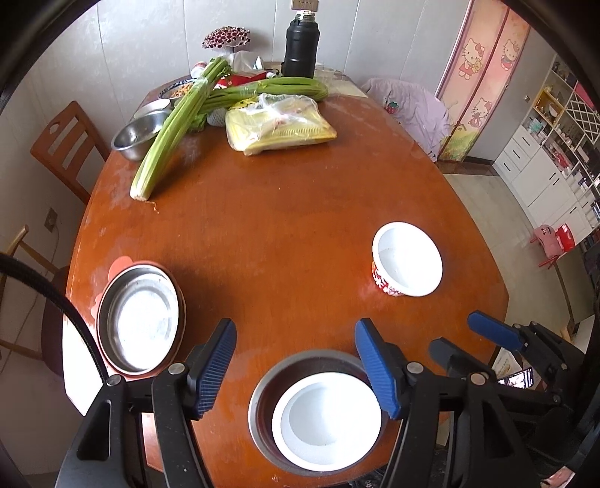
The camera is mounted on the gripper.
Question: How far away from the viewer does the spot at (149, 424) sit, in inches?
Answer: 7.7 in

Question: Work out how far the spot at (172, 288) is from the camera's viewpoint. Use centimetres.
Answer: 23.3 cm

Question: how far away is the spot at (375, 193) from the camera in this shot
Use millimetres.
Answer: 395 mm

